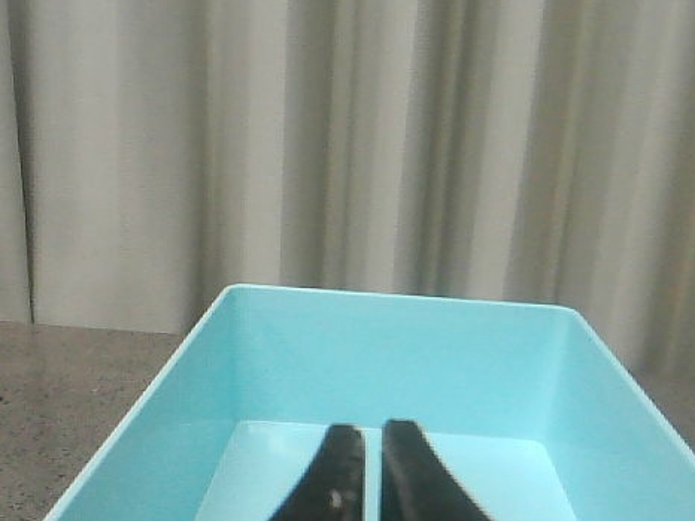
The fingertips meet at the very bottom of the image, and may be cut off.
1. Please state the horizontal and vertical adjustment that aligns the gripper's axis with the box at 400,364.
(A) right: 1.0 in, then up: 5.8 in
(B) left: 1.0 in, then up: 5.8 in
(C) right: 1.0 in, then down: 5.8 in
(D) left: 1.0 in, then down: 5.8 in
C
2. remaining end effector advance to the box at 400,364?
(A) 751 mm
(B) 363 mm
B
